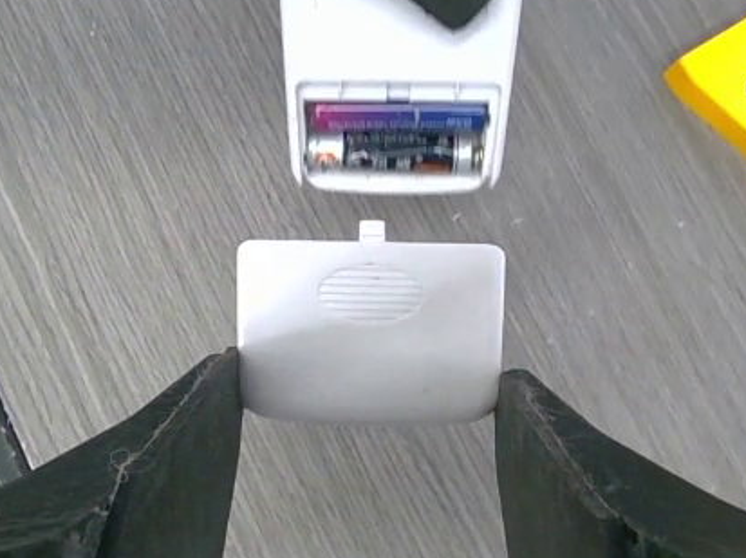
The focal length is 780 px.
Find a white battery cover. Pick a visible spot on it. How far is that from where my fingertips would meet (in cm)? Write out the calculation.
Where the fingertips would meet: at (367, 382), depth: about 14.9 cm
White battery cover: at (371, 333), depth: about 14.2 cm
Ahead = object depth - fingertip depth = 14.2 - 14.9 = -0.7 cm
Right of the fingertips: about 0.1 cm
Down from the fingertips: about -1.0 cm
Total distance = sqrt(ahead^2 + right^2 + down^2) = sqrt((-0.7)^2 + 0.1^2 + (-1.0)^2) = 1.2 cm
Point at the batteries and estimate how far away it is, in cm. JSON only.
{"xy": [396, 141], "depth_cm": 19.1}
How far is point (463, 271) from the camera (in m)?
0.141
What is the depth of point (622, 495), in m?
0.084
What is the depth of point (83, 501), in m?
0.080
